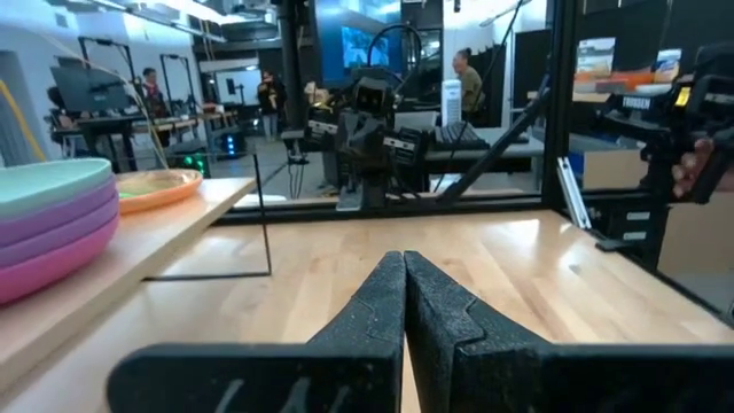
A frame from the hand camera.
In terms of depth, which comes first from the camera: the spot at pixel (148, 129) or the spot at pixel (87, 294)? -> the spot at pixel (87, 294)
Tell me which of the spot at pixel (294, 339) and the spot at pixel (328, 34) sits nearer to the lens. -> The spot at pixel (294, 339).
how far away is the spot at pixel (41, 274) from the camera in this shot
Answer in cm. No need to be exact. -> Estimated at 21 cm.
